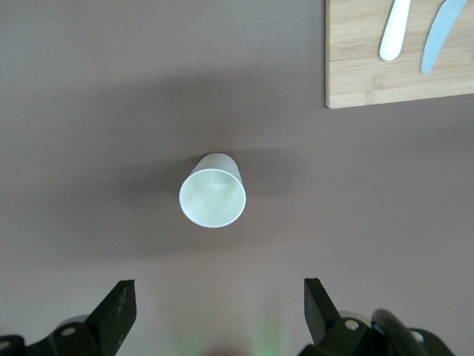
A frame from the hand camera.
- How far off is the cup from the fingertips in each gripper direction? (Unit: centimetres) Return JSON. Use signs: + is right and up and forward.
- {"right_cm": -3, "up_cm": 0, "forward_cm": 21}
